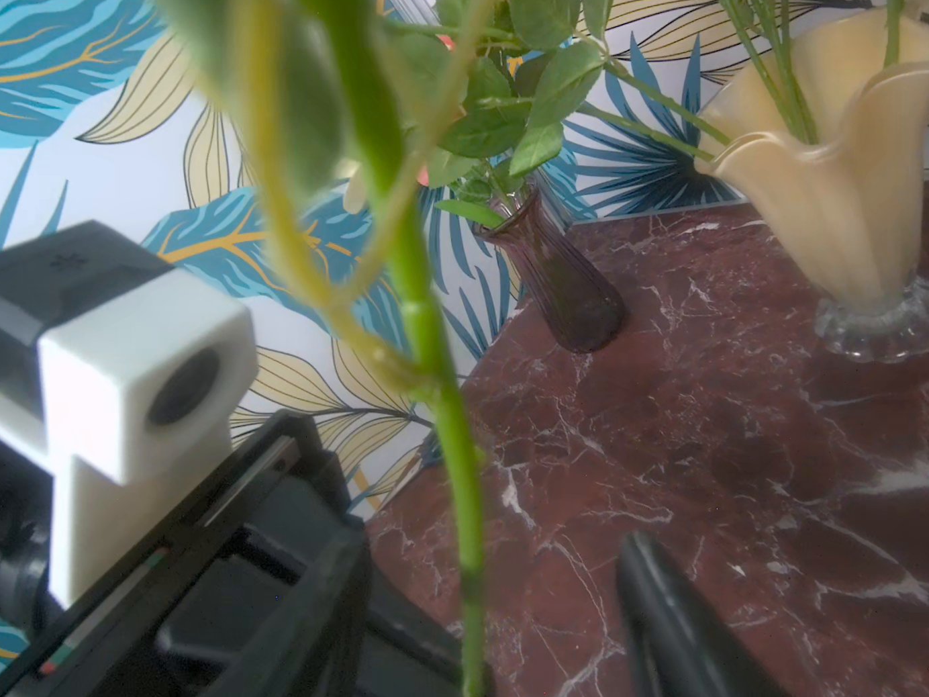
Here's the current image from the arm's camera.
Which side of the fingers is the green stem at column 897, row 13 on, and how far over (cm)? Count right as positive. 25.3
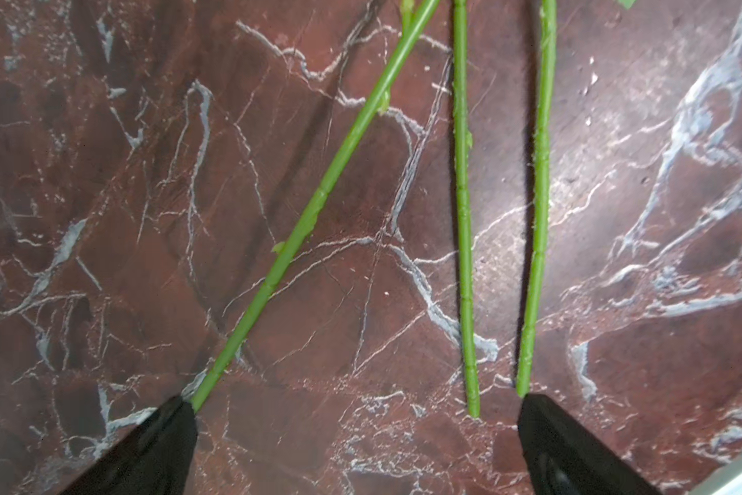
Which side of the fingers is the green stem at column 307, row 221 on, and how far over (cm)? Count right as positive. -2.4
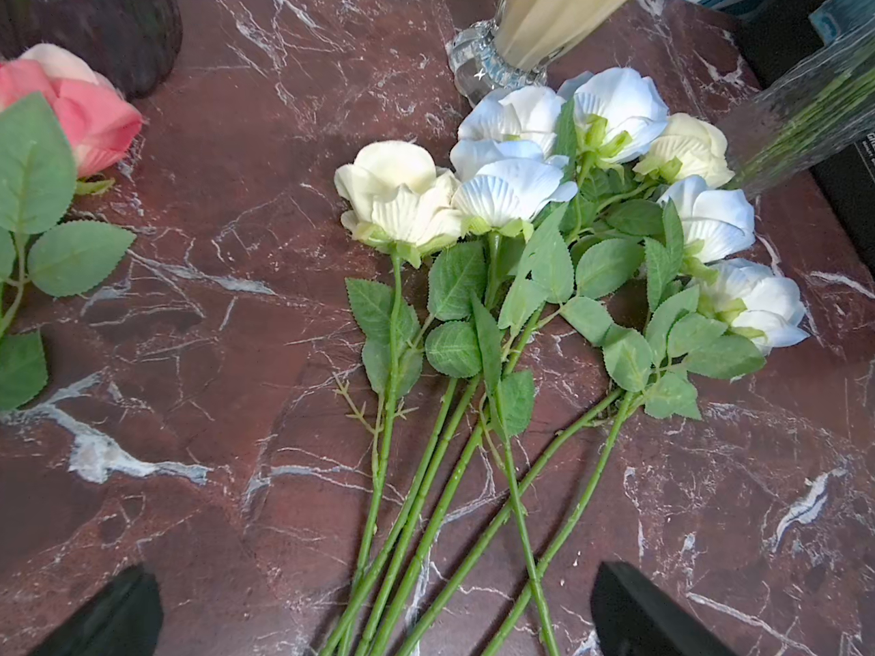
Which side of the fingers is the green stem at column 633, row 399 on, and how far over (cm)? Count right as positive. 19.1
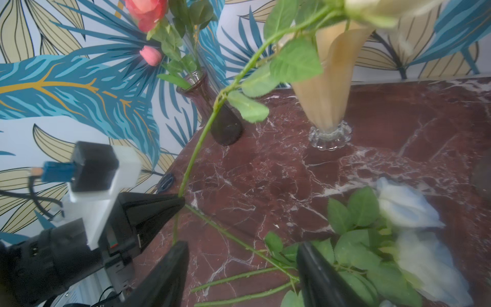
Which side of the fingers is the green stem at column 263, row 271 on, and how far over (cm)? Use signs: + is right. 4.0
